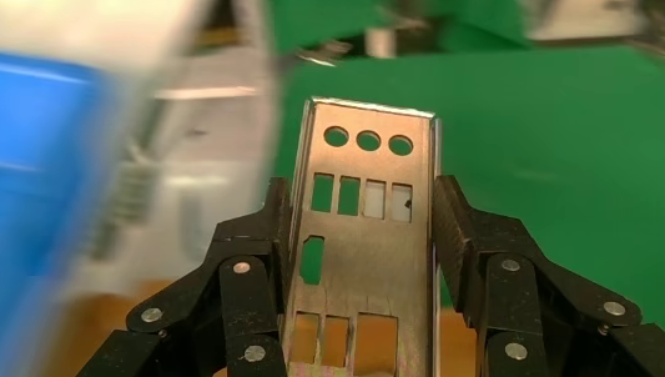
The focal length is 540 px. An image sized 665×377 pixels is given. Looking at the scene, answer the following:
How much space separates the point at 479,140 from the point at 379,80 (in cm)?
18.5

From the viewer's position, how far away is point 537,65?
79.9 cm

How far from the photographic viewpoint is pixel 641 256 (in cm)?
56.4

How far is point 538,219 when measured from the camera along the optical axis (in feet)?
1.99

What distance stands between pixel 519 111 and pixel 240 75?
93.5 cm

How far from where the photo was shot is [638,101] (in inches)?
28.63

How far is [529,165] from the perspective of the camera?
2.176 ft

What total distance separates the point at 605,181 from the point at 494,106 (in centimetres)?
17.7

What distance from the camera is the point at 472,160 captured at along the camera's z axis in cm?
67.5

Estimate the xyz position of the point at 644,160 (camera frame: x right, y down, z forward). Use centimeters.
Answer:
(37.5, -3.4, 65.3)

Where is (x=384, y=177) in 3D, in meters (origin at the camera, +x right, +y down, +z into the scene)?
(0.017, -0.004, 0.179)

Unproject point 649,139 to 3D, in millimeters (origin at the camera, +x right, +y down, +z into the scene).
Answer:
(396, -62, 679)

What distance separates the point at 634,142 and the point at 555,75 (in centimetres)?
15.8

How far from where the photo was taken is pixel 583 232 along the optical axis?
589mm

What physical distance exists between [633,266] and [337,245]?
497 millimetres

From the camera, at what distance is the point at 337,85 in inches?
31.53

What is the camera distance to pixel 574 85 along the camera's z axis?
762 mm
